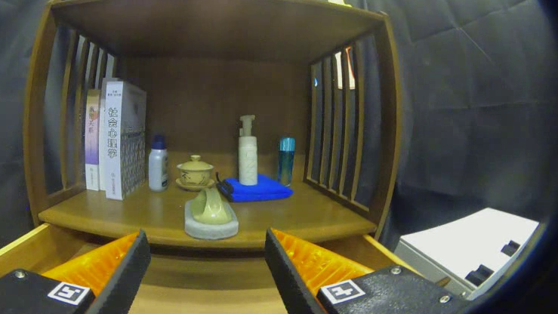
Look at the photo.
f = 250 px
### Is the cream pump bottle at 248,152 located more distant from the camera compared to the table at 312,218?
Yes.

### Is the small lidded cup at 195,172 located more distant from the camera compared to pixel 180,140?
No.

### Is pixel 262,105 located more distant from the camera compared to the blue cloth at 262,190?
Yes.

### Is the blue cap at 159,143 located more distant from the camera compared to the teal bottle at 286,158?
No.

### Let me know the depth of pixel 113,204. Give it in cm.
I'd estimate 35.8 cm.

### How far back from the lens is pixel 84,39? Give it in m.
It's 0.321 m away.

